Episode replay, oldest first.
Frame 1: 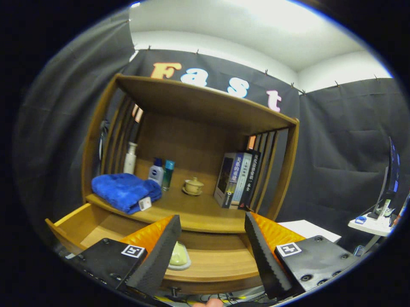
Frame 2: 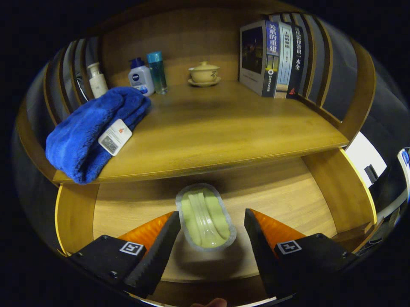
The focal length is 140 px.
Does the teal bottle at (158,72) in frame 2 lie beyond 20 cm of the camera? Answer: Yes
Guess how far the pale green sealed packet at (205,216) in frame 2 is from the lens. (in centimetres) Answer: 19.9 cm
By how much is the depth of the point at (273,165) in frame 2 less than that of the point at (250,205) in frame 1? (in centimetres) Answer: 22.0 cm
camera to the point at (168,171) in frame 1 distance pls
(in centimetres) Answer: 58.8 cm
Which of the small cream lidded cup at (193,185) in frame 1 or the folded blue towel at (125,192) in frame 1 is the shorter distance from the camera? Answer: The folded blue towel
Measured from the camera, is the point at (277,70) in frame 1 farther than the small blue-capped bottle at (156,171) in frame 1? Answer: Yes
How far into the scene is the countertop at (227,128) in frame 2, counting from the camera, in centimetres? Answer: 19.1 cm
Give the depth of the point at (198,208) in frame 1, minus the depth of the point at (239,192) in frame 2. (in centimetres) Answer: 22.1 cm
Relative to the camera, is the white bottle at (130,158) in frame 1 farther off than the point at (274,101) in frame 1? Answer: No
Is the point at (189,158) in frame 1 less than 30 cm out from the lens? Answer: No
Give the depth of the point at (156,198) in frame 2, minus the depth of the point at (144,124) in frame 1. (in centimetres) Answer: -41.2 cm
